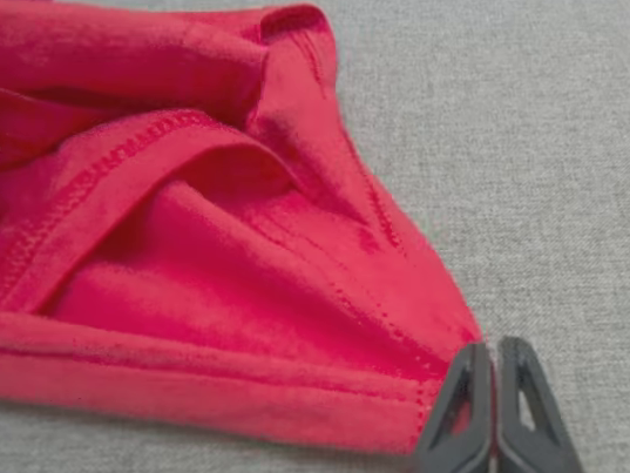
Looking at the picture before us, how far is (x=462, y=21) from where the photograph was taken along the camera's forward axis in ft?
0.74

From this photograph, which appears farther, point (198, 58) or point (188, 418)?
point (198, 58)

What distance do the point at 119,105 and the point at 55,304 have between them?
0.163 ft

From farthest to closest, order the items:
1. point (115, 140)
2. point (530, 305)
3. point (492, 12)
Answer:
point (492, 12) > point (115, 140) > point (530, 305)

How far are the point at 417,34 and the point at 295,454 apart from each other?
6.52 inches

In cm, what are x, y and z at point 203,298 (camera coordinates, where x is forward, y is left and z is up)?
(12.8, 2.2, -1.3)

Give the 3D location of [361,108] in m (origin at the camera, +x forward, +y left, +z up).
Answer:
(0.187, -0.014, 0.040)

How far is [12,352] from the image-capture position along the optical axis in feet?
0.41

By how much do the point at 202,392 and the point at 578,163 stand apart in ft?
0.37

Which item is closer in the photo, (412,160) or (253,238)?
(253,238)

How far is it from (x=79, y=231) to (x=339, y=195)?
2.08 inches

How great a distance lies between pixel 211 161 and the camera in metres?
0.14

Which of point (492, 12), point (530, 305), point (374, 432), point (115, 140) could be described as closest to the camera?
point (374, 432)

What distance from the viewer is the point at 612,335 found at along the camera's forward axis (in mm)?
114

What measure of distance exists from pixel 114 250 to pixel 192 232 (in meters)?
0.02

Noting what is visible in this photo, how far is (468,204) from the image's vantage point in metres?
0.15

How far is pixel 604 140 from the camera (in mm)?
160

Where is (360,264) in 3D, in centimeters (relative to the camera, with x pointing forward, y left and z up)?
(12.4, -0.9, -0.6)

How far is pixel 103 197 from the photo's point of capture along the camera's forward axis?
0.14 meters

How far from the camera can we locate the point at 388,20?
0.764ft

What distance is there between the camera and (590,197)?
5.66 inches

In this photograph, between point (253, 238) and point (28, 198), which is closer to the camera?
point (253, 238)
